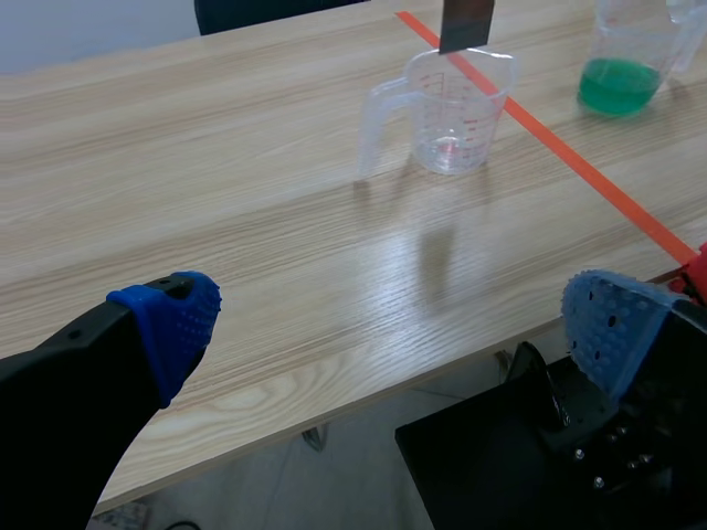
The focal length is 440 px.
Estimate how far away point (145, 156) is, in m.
0.45
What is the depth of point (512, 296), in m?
0.33
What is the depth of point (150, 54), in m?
0.59
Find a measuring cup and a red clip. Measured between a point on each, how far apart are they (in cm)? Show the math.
Measuring cup: at (455, 110), depth ≈ 34.6 cm
Red clip: at (690, 284), depth ≈ 32.2 cm
Difference in the image plane ≈ 22.0 cm
Depth difference = 34.6 − 32.2 = 2.4 cm
Total distance = √(difference in the image plane² + depth difference²) = √(22.0² + 2.4²) = 22.1 cm
